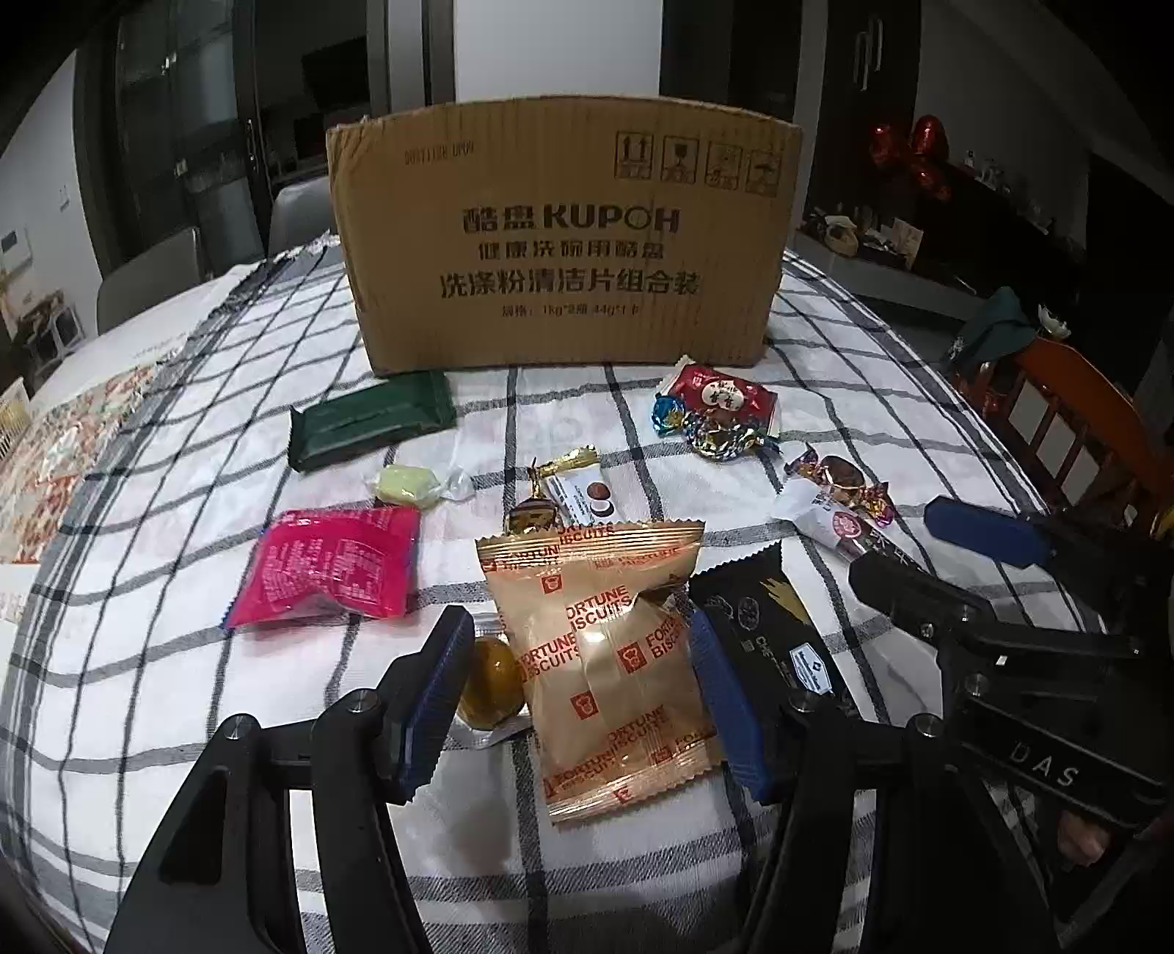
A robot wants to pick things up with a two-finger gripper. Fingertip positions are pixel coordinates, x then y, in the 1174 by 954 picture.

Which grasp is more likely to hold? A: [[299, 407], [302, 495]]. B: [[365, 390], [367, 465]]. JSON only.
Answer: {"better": "A", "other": "blocked"}

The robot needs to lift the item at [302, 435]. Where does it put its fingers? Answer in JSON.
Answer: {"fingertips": [[303, 405], [307, 492]]}

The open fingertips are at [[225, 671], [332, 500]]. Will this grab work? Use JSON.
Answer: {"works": true}

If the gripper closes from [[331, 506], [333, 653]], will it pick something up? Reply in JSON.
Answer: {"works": true}

